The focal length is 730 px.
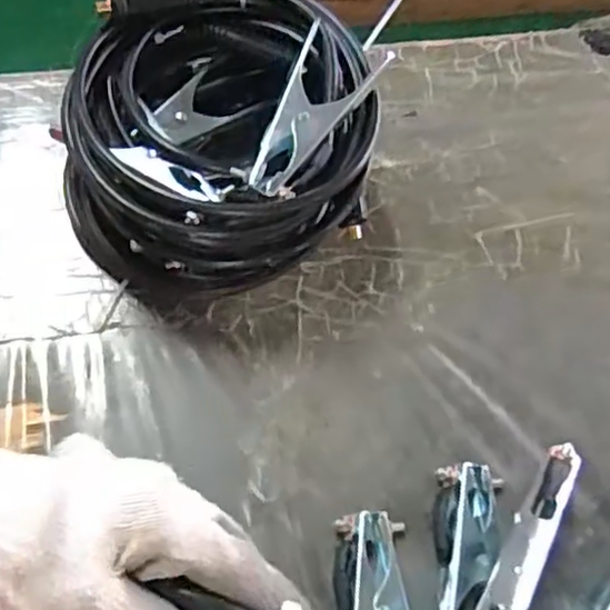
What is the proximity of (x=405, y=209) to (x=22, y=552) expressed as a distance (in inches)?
16.52

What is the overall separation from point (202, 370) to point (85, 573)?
10.48 inches

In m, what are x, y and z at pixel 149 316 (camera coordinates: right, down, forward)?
(-0.116, 0.008, 0.526)

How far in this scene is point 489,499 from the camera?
0.506m

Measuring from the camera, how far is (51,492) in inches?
10.55

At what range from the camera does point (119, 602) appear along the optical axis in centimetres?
26.1

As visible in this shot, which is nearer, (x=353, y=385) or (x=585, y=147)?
(x=353, y=385)

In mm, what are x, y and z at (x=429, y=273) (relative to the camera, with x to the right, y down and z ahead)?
(90, -25, 575)

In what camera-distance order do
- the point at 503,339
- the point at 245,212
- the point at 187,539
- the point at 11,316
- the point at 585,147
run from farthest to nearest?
1. the point at 585,147
2. the point at 503,339
3. the point at 11,316
4. the point at 245,212
5. the point at 187,539

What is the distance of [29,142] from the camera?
564 mm

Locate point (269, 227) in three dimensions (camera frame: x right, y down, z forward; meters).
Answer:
(-0.023, -0.048, 0.440)

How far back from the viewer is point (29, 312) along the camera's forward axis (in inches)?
19.99

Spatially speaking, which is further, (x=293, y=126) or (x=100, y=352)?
(x=100, y=352)

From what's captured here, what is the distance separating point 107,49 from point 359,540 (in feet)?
1.181

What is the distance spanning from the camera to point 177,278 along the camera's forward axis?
1.654 feet

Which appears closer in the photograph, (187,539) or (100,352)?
(187,539)

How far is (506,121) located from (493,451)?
28.2 cm

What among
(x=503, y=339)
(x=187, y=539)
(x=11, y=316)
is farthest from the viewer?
(x=503, y=339)

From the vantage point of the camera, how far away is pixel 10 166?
0.554 meters

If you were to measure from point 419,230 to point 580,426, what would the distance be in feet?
0.577

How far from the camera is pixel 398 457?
516mm

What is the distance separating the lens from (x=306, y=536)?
1.593ft

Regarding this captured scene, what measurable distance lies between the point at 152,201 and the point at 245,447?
18.1 centimetres
